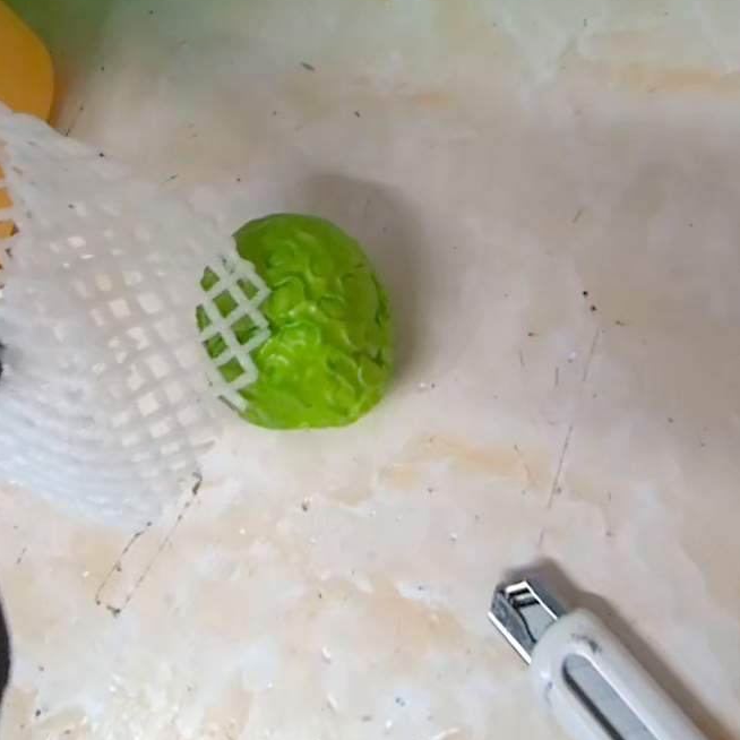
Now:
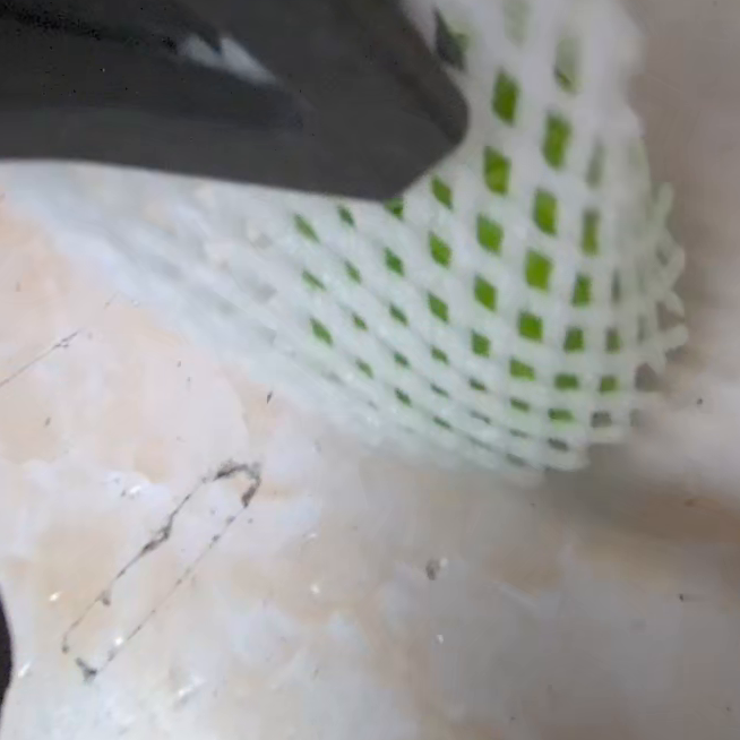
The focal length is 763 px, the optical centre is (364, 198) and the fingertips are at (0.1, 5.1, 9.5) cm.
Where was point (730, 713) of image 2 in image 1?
[455, 541]
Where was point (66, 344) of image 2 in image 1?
[57, 423]
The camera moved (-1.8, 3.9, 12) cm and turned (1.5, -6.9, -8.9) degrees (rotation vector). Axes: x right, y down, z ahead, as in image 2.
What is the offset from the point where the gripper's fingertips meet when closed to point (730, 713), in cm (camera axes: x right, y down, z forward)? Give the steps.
Same point in image 1: (455, 541)
Lens distortion: small
Corrected for the turn = (455, 541) rotated by (-1.5, 6.9, 8.9) degrees = (493, 589)
Parallax in x = 493 - 730 = -237 px
Pixels from centre = 493 - 364 = 129 px
Depth = (focal length · move right - pixels from centre · move ahead) / parallax = (763 · (-1.8) - 129 · 12) / (-237) = (-1373.4 - 1548) / (-237) = -2921.4 / (-237) = 12.3 cm
Right of the camera ≈ 5.9 cm
Down from the camera ≈ 7.8 cm
Offset = (right, down, depth) - fingertips = (5.9, 7.8, 12.3) - (0.1, 5.1, 9.5) = (5.8, 2.7, 2.8) cm
Is that point where the fingertips would close? no
